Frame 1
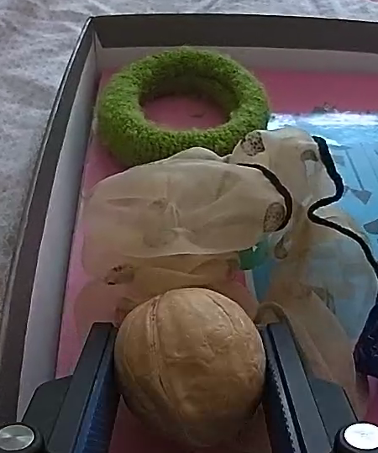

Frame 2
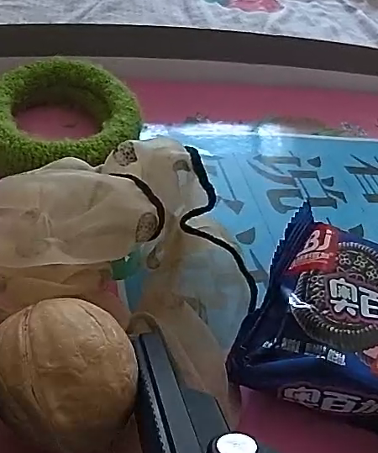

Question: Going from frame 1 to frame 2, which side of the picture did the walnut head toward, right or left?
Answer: Left.

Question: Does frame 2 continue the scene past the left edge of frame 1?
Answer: No.

